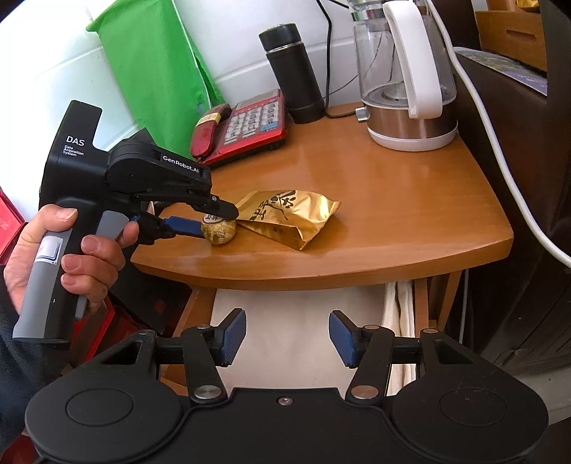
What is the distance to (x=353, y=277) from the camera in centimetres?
22.4

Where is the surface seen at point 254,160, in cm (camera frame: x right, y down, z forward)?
(-5.5, -14.7, 41.9)

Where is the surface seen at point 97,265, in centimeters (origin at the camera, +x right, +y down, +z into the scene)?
(-14.0, 1.1, 16.0)

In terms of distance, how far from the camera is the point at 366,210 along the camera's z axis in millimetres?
253

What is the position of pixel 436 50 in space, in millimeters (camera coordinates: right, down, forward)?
(168, -226, 202)

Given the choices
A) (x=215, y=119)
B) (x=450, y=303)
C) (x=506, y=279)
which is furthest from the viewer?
(x=215, y=119)

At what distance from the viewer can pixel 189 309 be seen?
0.353 meters

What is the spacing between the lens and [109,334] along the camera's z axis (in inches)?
14.19

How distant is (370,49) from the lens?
0.246 m

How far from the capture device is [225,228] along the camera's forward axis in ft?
0.892

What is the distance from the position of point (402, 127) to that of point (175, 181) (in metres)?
0.258

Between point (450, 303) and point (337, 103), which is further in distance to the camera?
point (337, 103)

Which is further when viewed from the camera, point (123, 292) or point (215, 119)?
point (215, 119)

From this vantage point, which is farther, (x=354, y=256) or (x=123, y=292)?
(x=123, y=292)

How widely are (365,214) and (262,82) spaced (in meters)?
0.459

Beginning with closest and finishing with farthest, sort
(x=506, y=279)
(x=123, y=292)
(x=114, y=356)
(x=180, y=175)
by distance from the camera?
1. (x=114, y=356)
2. (x=180, y=175)
3. (x=506, y=279)
4. (x=123, y=292)

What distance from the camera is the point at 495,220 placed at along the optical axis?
187 mm

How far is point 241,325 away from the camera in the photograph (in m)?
0.117

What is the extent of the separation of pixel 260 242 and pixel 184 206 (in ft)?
0.629

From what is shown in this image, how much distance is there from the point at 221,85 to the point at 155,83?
0.162 m

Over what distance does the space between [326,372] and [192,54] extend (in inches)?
26.06

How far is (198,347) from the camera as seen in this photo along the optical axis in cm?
7.8

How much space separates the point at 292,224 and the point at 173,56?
50.1 cm
